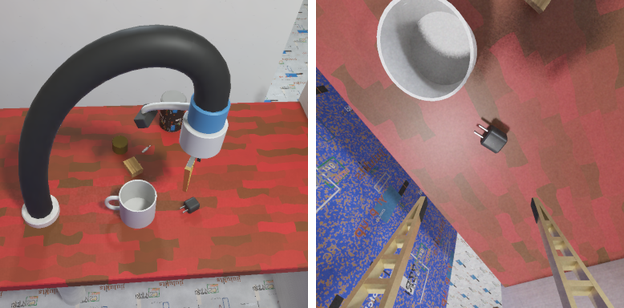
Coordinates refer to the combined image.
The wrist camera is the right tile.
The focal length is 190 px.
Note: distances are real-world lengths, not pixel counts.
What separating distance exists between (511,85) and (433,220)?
1.949 feet

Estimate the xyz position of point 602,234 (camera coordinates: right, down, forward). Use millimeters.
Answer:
(289, 175, 399)

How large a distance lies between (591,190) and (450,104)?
29.7 cm

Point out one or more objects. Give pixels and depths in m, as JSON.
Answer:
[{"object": "mug", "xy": [425, 48], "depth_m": 0.250}, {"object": "plug", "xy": [492, 138], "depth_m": 0.279}]

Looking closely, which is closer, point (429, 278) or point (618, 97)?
point (618, 97)

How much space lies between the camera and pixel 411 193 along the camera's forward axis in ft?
2.18

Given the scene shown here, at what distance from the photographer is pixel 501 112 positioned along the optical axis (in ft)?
0.94

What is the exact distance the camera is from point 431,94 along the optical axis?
0.716ft

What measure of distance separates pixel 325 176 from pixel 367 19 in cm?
34.6

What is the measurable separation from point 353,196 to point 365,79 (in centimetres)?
31.4

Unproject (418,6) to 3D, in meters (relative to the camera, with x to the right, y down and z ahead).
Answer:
(-0.051, -0.148, 0.195)

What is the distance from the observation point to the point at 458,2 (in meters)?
0.23

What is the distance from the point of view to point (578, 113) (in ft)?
0.91

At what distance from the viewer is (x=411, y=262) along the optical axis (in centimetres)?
54.4

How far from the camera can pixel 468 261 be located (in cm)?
155.4

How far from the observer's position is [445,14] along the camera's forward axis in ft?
0.76

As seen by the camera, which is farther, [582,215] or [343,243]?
[343,243]
